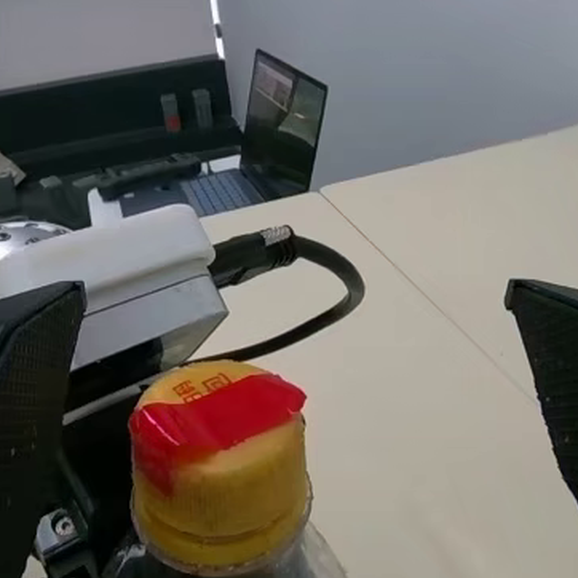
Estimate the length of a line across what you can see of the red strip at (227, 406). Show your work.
Actual span ≈ 2.7 cm
Endpoints: (136, 461), (277, 377)
Apparent span = √((277 − 136)² + (461 − 377)²) = 164 px
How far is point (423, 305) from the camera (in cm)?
48.0
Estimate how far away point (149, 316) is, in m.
0.124
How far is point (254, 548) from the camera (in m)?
0.095
